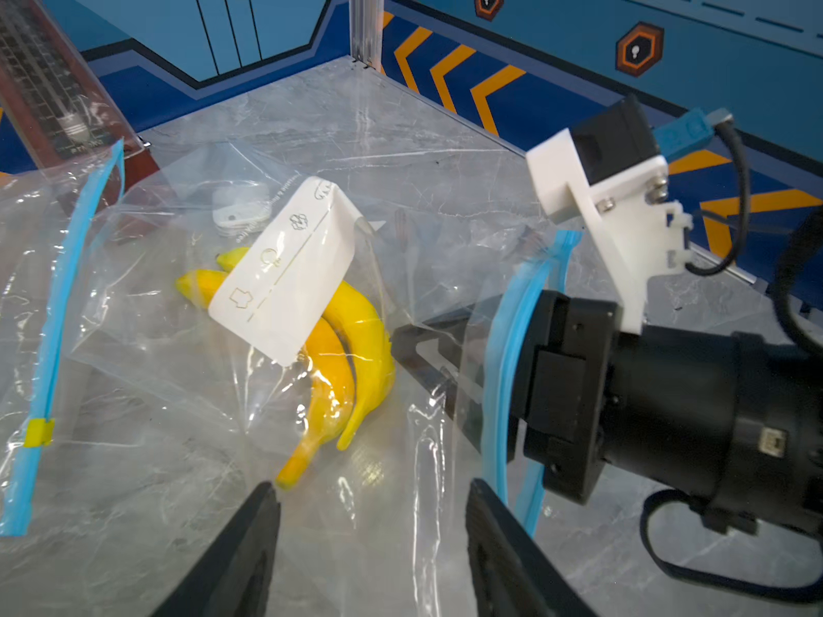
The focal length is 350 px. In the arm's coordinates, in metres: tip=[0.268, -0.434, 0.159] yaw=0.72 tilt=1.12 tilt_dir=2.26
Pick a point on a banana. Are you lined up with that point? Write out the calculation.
Banana: pixel (351, 315)
Going straight down, the gripper lands at: (361, 544)
Offset right in the picture ~ -0.010 m
Offset up in the picture ~ 0.121 m
Picture right, in the arm's axes = (cos(yaw), sin(yaw)) = (cos(0.72), sin(0.72)) = (0.752, 0.659)
Picture up, in the arm's axes = (-sin(yaw), cos(yaw)) = (-0.659, 0.752)
Move = offset right * picture right + offset up * picture up = -0.010 * (0.752, 0.659) + 0.121 * (-0.659, 0.752) = (-0.087, 0.084) m
Goal = tip + move = (0.268, -0.434) + (-0.087, 0.084) = (0.181, -0.350) m
Length of the move = sqrt((-0.087)**2 + 0.084**2) = 0.121 m
Lined up (within 0.02 m)? 0.121 >= 0.02, so no
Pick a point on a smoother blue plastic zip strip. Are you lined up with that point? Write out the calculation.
Smoother blue plastic zip strip: pixel (15, 517)
Going straight down, the gripper lands at: (361, 544)
Offset right in the picture ~ -0.179 m
Offset up in the picture ~ 0.008 m
Picture right, in the arm's axes = (cos(yaw), sin(yaw)) = (cos(0.72), sin(0.72)) = (0.752, 0.659)
Picture up, in the arm's axes = (-sin(yaw), cos(yaw)) = (-0.659, 0.752)
Move = offset right * picture right + offset up * picture up = -0.179 * (0.752, 0.659) + 0.008 * (-0.659, 0.752) = (-0.140, -0.112) m
Goal = tip + move = (0.268, -0.434) + (-0.140, -0.112) = (0.128, -0.546) m
Length of the move = sqrt((-0.140)**2 + (-0.112)**2) = 0.179 m
Lined up (within 0.02 m)? 0.179 >= 0.02, so no
